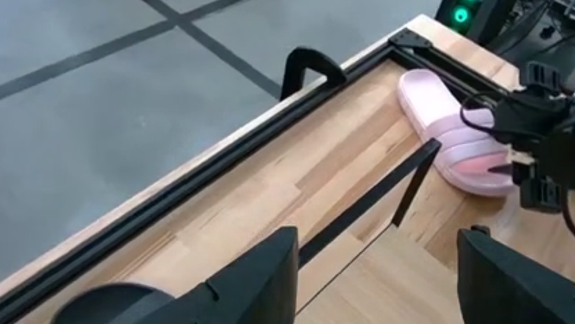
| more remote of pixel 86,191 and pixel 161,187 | Pixel 86,191. |
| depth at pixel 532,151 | 45.9 cm. |
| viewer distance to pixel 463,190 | 57.9 cm. |
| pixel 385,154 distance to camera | 62.2 cm. |
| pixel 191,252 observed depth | 49.2 cm. |
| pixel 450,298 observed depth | 43.4 cm. |
